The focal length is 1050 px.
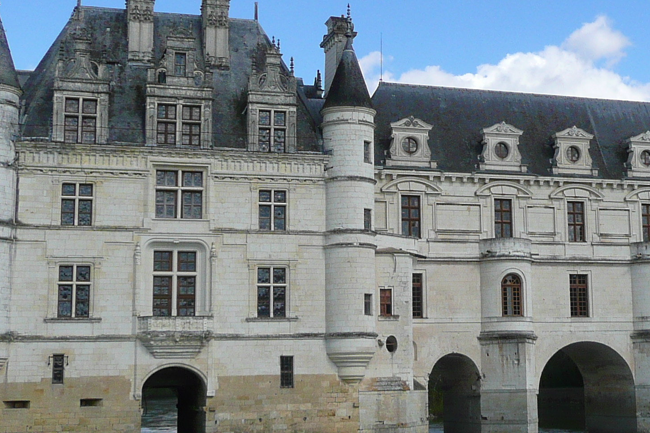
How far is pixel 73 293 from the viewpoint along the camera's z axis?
112 ft

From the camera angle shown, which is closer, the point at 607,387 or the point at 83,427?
the point at 83,427

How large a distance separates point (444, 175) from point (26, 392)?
16.2 meters

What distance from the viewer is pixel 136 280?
34.3m

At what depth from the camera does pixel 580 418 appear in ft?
215

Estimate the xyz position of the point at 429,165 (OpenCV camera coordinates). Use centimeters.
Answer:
(398, -192, 3966)

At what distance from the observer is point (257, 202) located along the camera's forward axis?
3545 centimetres

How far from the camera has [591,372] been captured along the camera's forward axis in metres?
43.8

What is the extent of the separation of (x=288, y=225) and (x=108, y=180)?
232 inches

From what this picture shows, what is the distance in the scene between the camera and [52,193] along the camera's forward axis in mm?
34246

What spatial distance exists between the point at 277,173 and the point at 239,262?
3.21 m

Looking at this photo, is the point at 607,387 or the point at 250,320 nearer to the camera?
the point at 250,320

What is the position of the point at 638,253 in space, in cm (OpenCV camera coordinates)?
(1246, 150, 4069)

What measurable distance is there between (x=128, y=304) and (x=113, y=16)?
1043 cm

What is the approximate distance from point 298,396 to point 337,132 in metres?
8.91

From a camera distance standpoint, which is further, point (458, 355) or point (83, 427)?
point (458, 355)

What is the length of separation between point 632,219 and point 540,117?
19.5ft

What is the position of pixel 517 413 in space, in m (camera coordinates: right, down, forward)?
(7.01, 7.22, 37.99)

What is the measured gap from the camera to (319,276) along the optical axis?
1399 inches

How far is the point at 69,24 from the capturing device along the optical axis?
3716cm

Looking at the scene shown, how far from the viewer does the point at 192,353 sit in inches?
1351
